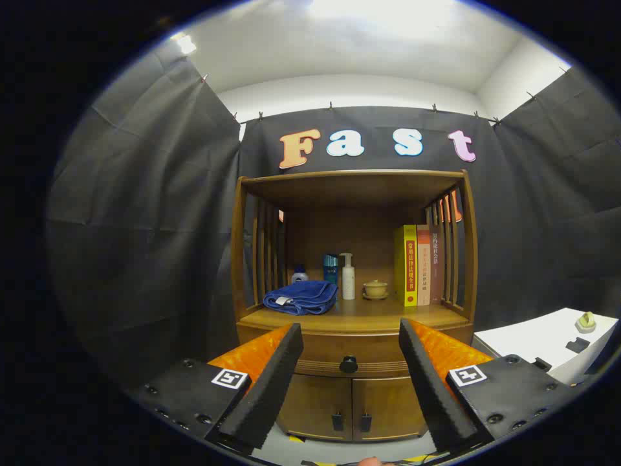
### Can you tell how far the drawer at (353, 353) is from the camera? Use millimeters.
roughly 398 mm

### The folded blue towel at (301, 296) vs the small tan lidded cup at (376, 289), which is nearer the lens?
the folded blue towel

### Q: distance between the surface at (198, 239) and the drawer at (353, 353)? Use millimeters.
roughly 951 mm

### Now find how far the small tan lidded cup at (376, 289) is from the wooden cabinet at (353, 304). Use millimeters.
roughly 105 mm

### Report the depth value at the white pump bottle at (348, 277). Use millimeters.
roughly 747 mm

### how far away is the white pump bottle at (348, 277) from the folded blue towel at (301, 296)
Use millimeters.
roughly 238 mm

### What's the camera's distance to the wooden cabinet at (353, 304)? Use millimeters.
roughly 658 mm

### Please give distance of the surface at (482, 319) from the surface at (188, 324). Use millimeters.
roughly 1724 mm

